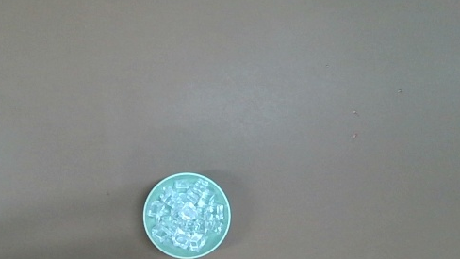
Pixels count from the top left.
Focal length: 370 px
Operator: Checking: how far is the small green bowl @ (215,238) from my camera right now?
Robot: Close to 22.4 in.
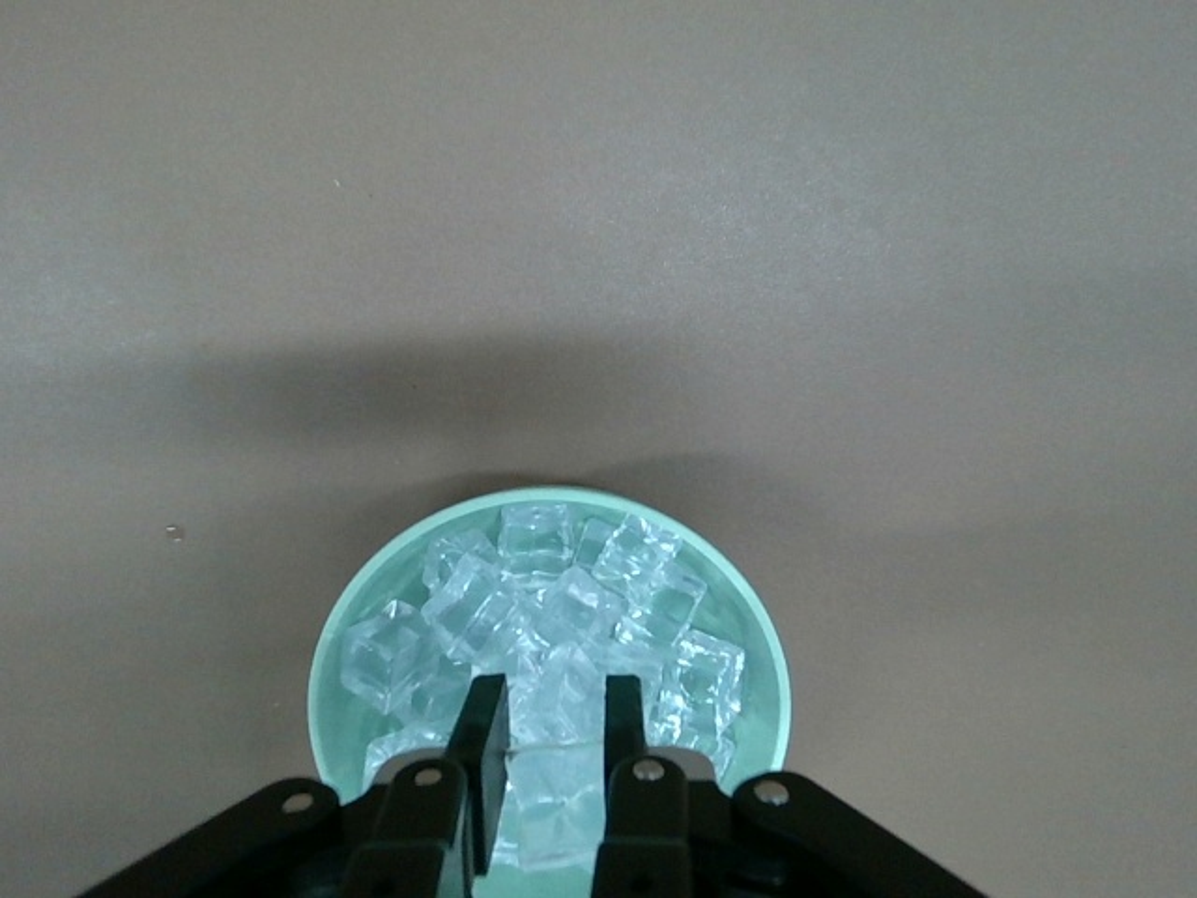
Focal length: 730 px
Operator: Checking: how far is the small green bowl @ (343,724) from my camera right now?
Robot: Close to 8.1 in.
